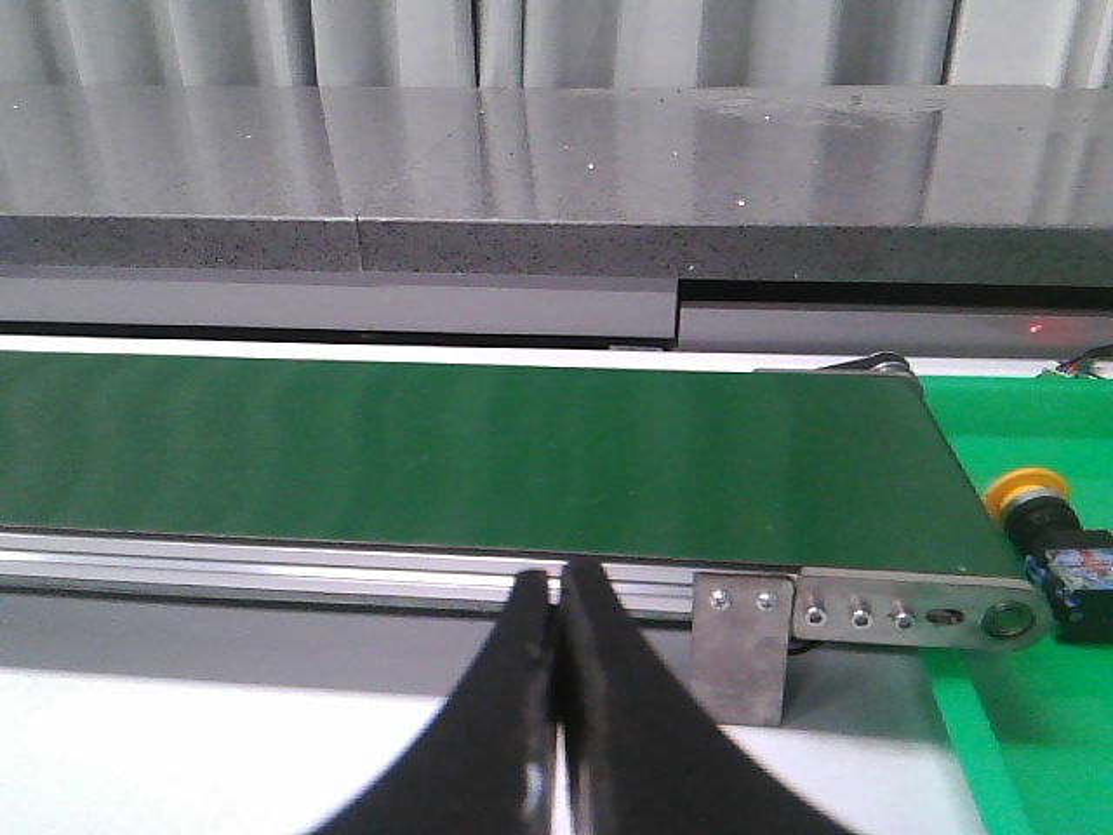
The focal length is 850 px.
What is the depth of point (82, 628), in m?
0.371
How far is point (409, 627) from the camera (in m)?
0.368
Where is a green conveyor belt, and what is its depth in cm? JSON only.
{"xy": [472, 460], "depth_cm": 35.4}
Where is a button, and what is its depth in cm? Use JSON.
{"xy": [1044, 527], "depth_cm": 36.9}
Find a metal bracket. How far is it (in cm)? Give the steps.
Location: (746, 646)
Edge pixels: (692, 646), (787, 652)
Apparent span = sqrt((787 - 692)^2 + (652 - 646)^2) = 95 px
Real span: about 3.3 cm
Distance = focal length * real span / apparent span = 850 * 3.3 / 95 = 29.5 cm
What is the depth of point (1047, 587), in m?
0.352
